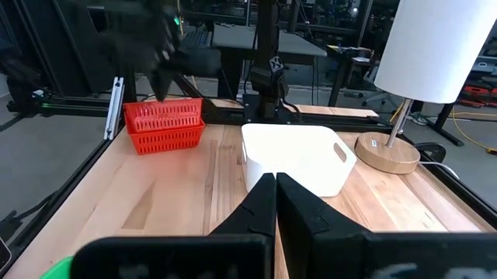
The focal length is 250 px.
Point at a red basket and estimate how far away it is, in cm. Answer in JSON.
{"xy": [178, 135], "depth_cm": 53.1}
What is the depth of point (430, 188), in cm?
52.7
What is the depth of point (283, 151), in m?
0.55
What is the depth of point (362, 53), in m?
2.57
